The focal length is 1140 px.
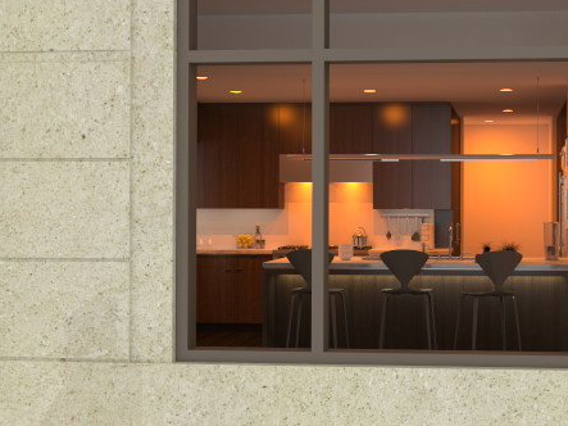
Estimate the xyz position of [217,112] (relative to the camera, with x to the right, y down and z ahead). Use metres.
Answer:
(-0.76, -1.16, 13.22)

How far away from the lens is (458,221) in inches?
564

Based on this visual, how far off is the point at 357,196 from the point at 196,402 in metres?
7.31

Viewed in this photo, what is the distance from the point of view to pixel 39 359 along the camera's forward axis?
633 centimetres

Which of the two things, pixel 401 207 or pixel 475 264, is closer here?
pixel 475 264

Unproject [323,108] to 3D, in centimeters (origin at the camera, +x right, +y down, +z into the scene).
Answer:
(21, -55, 602)

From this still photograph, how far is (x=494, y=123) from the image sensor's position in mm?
16185

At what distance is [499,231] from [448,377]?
1080 cm

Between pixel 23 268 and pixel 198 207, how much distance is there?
6956mm

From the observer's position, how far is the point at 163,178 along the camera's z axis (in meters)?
6.17

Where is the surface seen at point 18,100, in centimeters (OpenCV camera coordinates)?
(-142, -61, 633)

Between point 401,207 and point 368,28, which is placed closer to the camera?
point 368,28

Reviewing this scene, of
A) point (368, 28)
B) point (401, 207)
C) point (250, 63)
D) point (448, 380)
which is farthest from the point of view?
point (401, 207)

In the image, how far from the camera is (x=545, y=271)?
957cm

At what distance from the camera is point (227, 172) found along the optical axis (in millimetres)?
13195

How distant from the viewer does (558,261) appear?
1011 centimetres

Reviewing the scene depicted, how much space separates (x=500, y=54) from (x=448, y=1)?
301 cm

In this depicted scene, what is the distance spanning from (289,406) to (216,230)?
301 inches

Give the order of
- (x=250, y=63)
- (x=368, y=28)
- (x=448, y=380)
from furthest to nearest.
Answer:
(x=368, y=28) > (x=250, y=63) > (x=448, y=380)

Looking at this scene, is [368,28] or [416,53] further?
[368,28]

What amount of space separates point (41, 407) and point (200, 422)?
88cm

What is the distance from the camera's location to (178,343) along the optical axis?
6207 mm

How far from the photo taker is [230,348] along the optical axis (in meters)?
6.24
